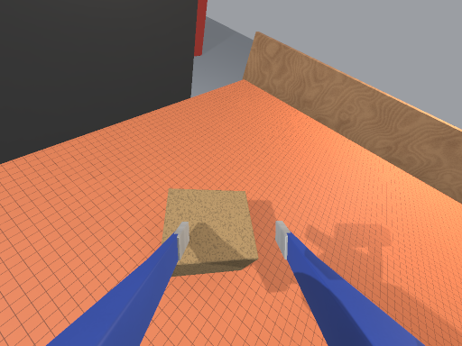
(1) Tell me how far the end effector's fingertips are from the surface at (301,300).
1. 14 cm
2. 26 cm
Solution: 1
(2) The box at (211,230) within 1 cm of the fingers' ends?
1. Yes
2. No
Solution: 2
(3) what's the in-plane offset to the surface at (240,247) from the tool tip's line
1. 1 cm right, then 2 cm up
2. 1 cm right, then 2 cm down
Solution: 2
